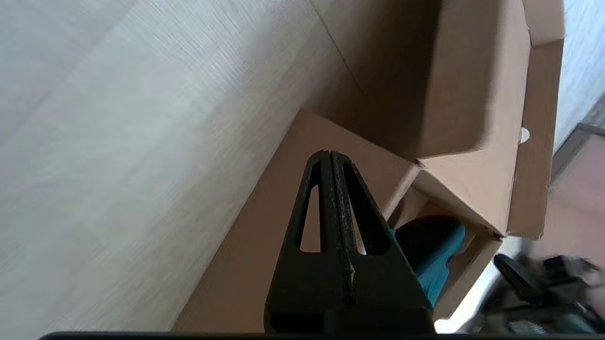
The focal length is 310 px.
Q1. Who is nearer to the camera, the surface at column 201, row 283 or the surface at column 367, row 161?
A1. The surface at column 367, row 161.

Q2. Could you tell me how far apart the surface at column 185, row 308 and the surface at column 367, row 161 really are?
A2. Approximately 0.217 m.

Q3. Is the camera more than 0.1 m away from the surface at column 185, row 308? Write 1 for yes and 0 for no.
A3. 1

